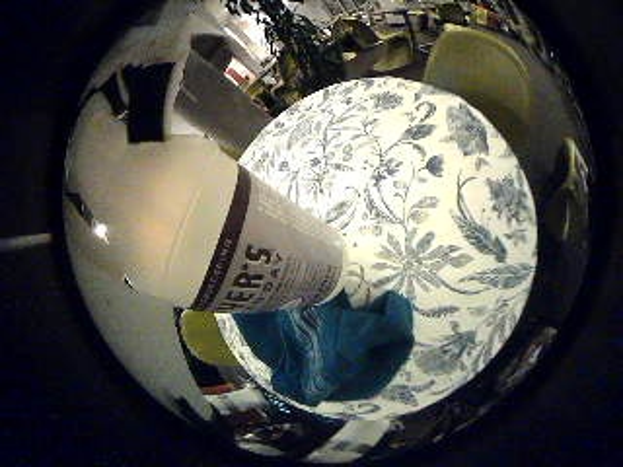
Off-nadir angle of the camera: 37 degrees
